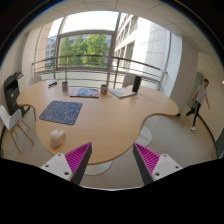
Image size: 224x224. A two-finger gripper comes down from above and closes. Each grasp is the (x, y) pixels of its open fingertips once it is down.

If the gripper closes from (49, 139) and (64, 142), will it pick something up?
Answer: Yes

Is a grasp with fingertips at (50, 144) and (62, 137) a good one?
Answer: No

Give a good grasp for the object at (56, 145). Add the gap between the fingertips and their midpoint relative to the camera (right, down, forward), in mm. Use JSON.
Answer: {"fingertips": [[49, 139], [63, 141]], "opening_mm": 84, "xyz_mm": [-277, 144, 354]}

